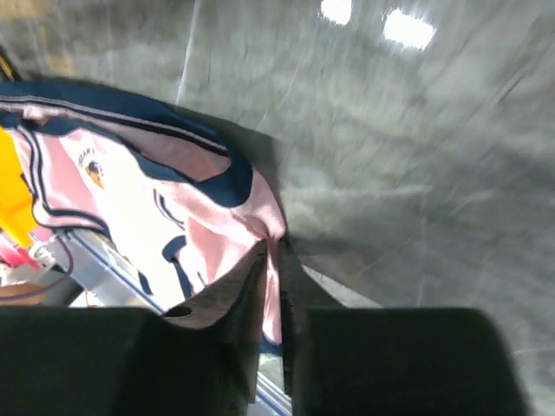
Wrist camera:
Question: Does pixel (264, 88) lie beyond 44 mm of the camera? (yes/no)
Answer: Yes.

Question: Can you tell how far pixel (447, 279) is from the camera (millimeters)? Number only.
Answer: 104

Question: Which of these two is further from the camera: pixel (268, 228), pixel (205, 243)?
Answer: pixel (205, 243)

